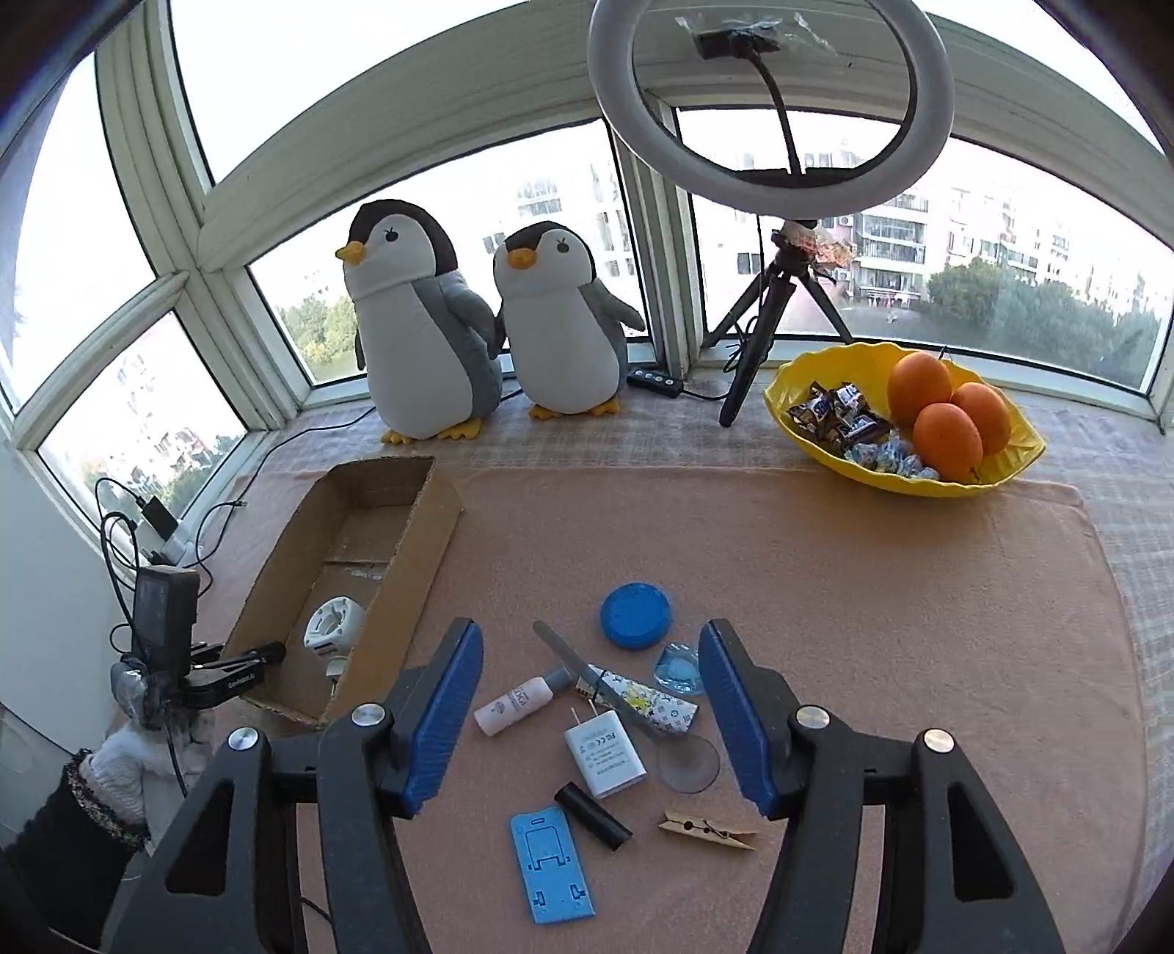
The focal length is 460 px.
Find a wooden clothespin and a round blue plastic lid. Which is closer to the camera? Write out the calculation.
Wooden clothespin: at (709, 830), depth ≈ 21.6 cm
Round blue plastic lid: at (635, 615), depth ≈ 31.5 cm
Depths: 21.6 < 31.5
Closer: wooden clothespin
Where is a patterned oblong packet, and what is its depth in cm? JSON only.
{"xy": [646, 701], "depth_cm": 27.5}
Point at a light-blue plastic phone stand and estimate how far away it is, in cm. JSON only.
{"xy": [552, 863], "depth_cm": 21.6}
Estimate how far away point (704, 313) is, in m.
0.498
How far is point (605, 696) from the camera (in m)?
0.281
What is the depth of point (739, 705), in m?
0.082
